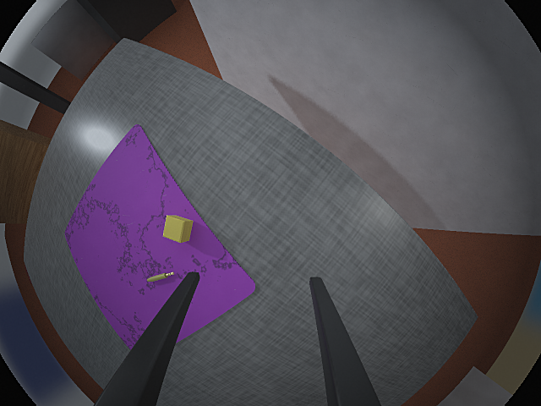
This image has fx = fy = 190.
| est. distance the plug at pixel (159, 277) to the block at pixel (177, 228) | 0.085 metres. |
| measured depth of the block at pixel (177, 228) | 0.201 metres. |
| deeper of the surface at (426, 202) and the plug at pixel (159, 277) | The surface at (426, 202). |
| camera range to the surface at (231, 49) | 0.517 metres. |
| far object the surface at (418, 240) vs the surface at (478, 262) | The surface at (478, 262). |
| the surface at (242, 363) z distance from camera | 0.214 metres. |
